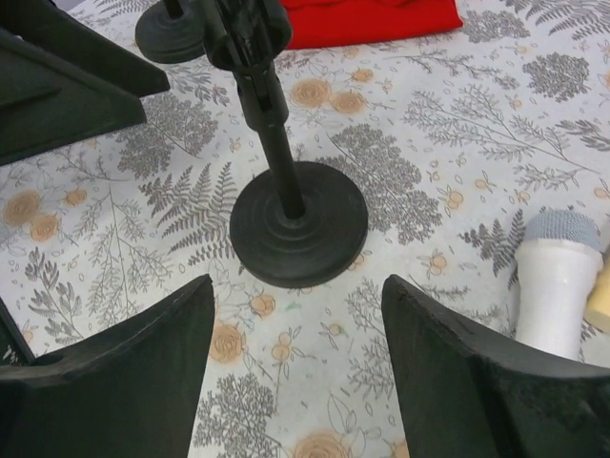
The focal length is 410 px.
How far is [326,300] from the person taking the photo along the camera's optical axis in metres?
0.31

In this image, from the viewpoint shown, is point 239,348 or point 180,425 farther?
point 239,348

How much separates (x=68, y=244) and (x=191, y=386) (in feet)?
1.00

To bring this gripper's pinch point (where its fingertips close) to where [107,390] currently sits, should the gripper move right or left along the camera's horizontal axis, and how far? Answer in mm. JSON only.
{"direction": "left", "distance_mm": 30}

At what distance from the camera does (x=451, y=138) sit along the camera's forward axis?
14.31 inches

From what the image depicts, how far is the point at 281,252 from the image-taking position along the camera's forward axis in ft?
1.02

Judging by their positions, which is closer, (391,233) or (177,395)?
(177,395)

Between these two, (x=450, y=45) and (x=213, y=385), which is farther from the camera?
(x=450, y=45)

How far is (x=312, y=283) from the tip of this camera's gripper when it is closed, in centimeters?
15.9

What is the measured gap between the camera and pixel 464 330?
9.2cm

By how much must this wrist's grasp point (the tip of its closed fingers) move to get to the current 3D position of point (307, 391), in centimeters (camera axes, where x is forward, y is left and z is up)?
(12.9, -0.4, -9.0)

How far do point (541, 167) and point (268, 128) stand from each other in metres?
0.24

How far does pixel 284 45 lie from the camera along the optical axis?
18.5cm

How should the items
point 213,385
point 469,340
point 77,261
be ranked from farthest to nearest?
point 77,261
point 213,385
point 469,340

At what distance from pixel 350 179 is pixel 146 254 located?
7.19 inches

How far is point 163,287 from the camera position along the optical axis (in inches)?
12.99

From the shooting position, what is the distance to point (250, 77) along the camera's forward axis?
0.640ft

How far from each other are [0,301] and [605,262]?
471 mm

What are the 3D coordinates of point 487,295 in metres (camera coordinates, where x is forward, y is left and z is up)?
(0.294, -0.130, -0.047)

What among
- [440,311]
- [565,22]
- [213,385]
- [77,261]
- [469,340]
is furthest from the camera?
[565,22]

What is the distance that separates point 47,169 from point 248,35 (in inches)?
13.11

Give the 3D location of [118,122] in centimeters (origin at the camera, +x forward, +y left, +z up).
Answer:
(19.0, 8.6, 4.9)

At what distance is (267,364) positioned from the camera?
290 millimetres

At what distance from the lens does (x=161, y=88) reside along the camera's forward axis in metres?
0.27

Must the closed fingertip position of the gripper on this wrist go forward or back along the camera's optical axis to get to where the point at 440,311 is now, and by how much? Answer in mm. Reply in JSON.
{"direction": "back", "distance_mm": 43}

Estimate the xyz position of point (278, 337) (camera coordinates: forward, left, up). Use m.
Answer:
(0.298, 0.019, -0.079)

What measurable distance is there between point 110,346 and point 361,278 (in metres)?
0.24
